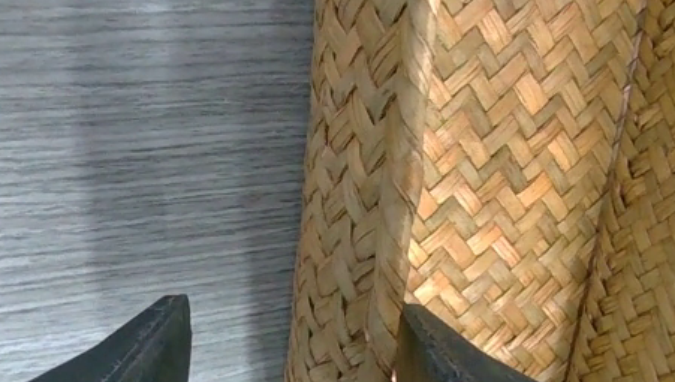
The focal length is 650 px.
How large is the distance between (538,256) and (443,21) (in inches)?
3.06

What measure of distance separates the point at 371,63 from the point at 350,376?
0.06 m

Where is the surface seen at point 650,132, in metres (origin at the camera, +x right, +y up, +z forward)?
(0.087, 0.016, 0.187)

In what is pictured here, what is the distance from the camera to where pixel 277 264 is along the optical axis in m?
0.17

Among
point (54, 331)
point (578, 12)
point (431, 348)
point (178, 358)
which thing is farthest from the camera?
point (578, 12)

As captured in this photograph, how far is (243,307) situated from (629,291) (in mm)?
113

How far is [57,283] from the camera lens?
15.2 cm

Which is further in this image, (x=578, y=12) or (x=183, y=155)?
(x=578, y=12)

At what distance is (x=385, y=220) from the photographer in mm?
121

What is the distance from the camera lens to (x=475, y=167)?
0.18m

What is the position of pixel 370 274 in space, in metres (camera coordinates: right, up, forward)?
(0.006, -0.016, 0.125)

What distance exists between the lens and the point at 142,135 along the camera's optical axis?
15.1 centimetres

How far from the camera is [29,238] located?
14.7 centimetres

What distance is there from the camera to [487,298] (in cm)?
19.7

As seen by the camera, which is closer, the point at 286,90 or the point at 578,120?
the point at 286,90

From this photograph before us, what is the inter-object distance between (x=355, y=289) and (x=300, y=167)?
47 millimetres

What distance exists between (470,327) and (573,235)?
0.04 metres

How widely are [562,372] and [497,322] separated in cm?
3.5

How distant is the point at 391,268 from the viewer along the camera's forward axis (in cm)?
12.2

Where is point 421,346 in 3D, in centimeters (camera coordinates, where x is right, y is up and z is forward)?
(1.5, -2.7, 11.3)

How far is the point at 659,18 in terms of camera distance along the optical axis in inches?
7.26

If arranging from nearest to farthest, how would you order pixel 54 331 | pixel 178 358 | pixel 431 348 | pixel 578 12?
pixel 431 348, pixel 178 358, pixel 54 331, pixel 578 12

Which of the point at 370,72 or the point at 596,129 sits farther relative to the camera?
the point at 596,129
